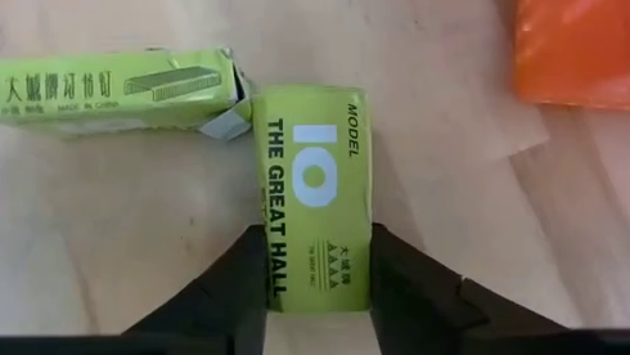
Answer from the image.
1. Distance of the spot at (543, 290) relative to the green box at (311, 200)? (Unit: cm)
6.7 cm
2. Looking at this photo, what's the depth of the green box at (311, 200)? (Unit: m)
0.090 m
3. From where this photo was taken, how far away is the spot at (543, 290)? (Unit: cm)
11.1 cm
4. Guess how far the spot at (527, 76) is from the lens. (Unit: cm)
10.3 cm
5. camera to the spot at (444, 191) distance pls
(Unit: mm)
111 mm
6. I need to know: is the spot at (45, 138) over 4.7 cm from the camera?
yes
